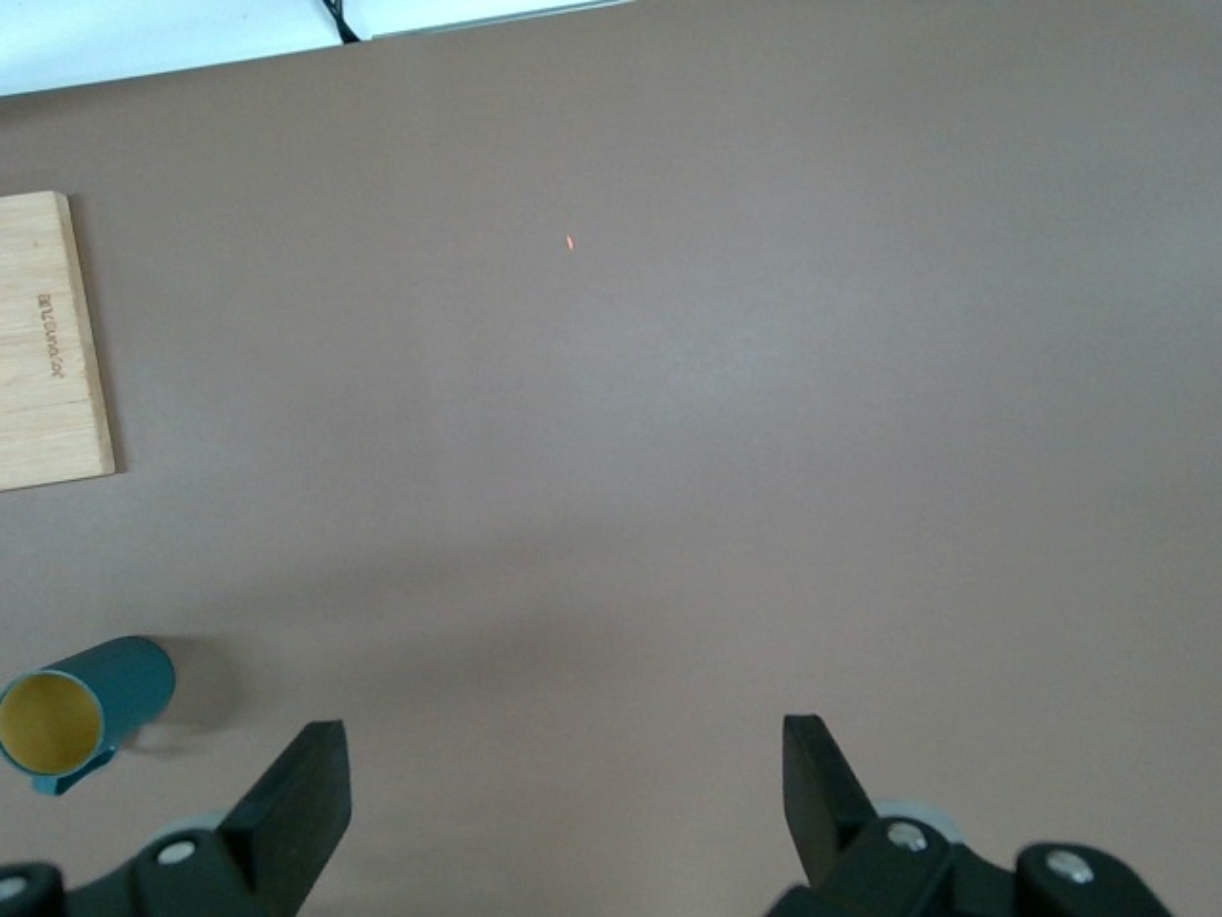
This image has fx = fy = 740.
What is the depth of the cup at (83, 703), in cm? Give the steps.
Actual size ≈ 7.9 cm
Endpoints: (56, 663), (115, 749)
Apparent size = √((115 − 56)² + (749 − 663)²) = 104 px
Distance = focal length × actual size / apparent size = 740 × 7.9 / 104 = 56.2 cm
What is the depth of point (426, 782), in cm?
63.8
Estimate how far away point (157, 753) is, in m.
0.640
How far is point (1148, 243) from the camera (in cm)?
62.4
